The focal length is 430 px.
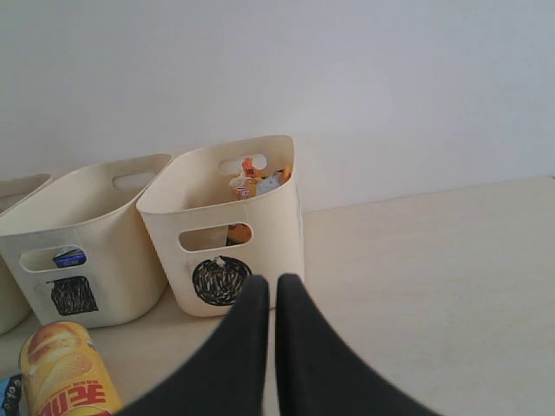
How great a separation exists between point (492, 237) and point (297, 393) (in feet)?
1.820

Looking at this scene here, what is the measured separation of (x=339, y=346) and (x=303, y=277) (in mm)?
454

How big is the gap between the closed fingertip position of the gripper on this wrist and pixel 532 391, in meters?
0.318

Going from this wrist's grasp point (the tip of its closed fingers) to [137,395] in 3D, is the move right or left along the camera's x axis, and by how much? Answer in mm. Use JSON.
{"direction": "left", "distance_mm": 132}

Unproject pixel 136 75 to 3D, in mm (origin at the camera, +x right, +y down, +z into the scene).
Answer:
(-202, -169, 625)

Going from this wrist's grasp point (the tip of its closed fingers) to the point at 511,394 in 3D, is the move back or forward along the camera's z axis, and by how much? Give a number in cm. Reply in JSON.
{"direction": "forward", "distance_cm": 21.5}

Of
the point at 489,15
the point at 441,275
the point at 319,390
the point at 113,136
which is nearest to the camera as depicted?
the point at 319,390

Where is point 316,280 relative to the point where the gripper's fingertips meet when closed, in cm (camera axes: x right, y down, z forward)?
(5.2, 7.8, 41.0)

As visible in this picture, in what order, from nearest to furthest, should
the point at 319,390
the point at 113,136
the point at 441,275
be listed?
1. the point at 319,390
2. the point at 441,275
3. the point at 113,136

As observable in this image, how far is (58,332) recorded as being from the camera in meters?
0.423

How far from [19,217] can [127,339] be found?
219 mm

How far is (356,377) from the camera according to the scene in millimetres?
70

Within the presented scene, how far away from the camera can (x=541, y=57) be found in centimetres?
59.8

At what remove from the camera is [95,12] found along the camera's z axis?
590 millimetres

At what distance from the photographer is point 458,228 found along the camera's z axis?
1.907 feet

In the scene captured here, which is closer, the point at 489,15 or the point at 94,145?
the point at 489,15

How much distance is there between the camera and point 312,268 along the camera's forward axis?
56.0cm

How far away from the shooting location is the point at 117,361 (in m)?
0.465

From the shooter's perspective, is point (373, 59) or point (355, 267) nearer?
point (355, 267)

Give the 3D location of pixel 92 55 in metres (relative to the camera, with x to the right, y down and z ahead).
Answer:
(-0.261, -0.195, 0.615)

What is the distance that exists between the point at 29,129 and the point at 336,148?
0.478 meters

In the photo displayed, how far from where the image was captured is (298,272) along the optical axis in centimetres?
50.4

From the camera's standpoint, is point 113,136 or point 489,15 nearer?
point 489,15

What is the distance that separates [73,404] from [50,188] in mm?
384

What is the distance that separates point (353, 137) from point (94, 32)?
1.312 feet

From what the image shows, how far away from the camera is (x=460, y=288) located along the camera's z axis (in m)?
0.466

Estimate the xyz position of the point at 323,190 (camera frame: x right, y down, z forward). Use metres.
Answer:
(0.077, -0.002, 0.697)
